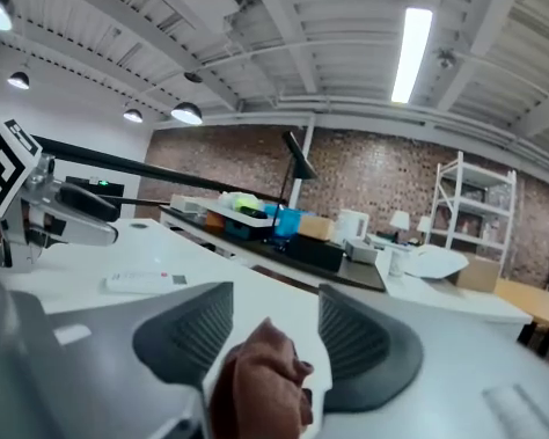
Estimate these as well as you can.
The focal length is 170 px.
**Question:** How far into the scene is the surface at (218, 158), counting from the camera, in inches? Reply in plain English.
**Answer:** The surface at (218, 158) lies at roughly 143.1in from the camera.

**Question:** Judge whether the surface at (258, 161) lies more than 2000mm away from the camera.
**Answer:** yes

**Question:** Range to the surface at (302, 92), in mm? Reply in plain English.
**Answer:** The surface at (302, 92) sits 2569mm from the camera.

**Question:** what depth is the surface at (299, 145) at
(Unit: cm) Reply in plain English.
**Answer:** The estimated depth of the surface at (299, 145) from the camera is 286.0cm.

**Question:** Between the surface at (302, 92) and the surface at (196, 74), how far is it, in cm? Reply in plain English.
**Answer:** The vector from the surface at (196, 74) to the surface at (302, 92) has a length of 179.9cm.

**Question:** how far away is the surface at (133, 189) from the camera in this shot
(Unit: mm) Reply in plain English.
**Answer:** The surface at (133, 189) lies at roughly 5072mm from the camera.

